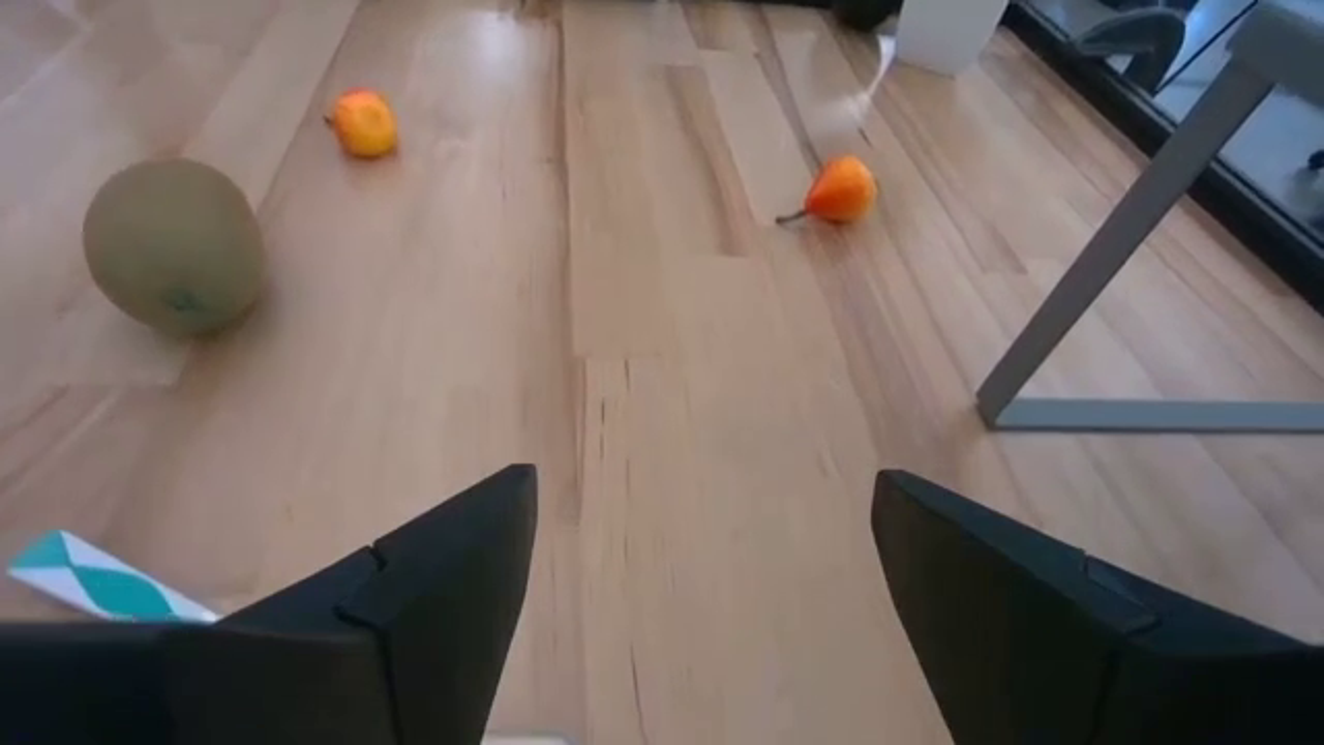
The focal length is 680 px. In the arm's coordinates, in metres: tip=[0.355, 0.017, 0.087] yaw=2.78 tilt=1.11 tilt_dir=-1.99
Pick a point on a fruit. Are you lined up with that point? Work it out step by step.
Fruit: at (172, 236)
Where the gripper would land, going straight down: (656, 703)
Gap right in the image: about -0.165 m
Gap up in the image: about 0.123 m
Image right, in the arm's axes = (cos(yaw), sin(yaw)) = (cos(2.78), sin(2.78)) = (-0.935, 0.354)
Image up, in the arm's axes = (-sin(yaw), cos(yaw)) = (-0.354, -0.935)
Move = gap right * image right + gap up * image up = -0.165 * (-0.935, 0.354) + 0.123 * (-0.354, -0.935) = (0.111, -0.173) m
Goal = tip + move = (0.355, 0.017) + (0.111, -0.173) = (0.466, -0.156) m
Distance to move = sqrt(0.111^2 + (-0.173)^2) = 0.206 m
Lined up (within 0.02 m)? 0.206 >= 0.02, so no
